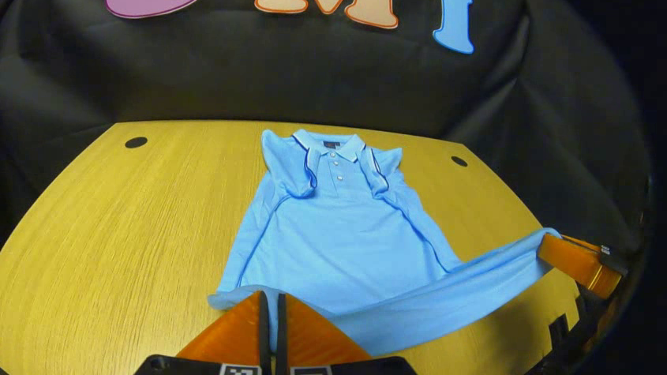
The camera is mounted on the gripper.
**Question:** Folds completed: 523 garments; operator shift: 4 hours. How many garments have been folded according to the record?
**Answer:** According to the record, 523 garments have been folded.

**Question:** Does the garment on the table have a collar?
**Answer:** Yes, the garment has a collar.

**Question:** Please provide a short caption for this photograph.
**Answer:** A gripper holds the hem of a garment spread out on a table.

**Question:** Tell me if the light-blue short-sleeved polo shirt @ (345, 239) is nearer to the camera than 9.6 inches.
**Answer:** no

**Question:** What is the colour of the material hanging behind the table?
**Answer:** Black.

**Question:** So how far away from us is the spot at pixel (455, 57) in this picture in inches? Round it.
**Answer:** Estimated at 22 inches.

